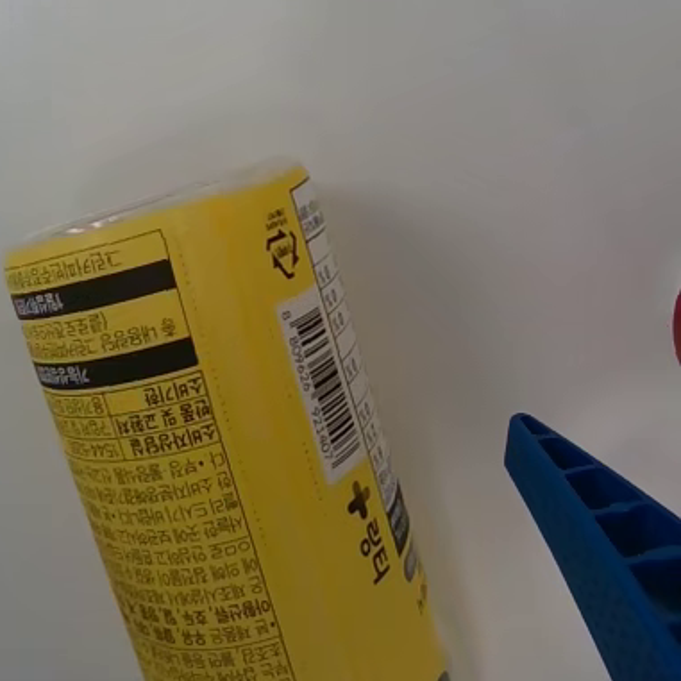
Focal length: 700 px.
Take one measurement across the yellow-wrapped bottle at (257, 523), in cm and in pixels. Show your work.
Real size ~ 5.8 cm
Edge pixels: (106, 568), (397, 483)
Apparent size = sqrt((397 - 106)**2 + (568 - 483)**2) = 303 px
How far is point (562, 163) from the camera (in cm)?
16.5
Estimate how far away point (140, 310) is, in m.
0.11
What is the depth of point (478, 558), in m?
0.18
